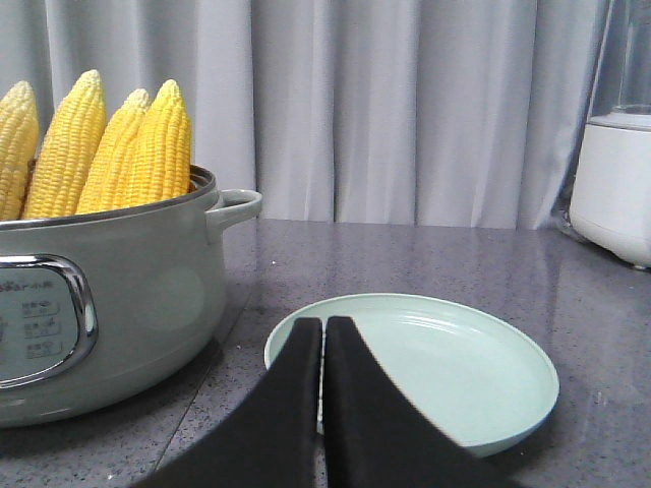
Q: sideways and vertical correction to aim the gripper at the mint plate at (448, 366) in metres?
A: 0.094 m right, then 0.158 m down
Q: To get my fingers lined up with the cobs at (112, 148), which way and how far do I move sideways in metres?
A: 0.173 m left
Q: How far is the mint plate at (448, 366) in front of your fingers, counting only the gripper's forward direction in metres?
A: 0.208 m
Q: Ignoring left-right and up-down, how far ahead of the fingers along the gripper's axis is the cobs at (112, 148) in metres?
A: 0.321 m
